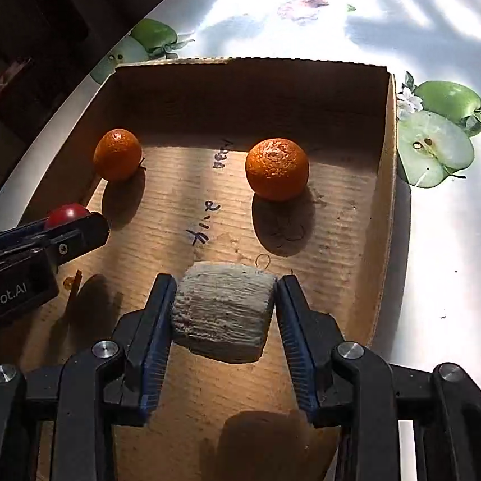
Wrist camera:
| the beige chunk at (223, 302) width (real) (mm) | 30 |
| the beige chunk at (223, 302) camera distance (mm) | 102 |
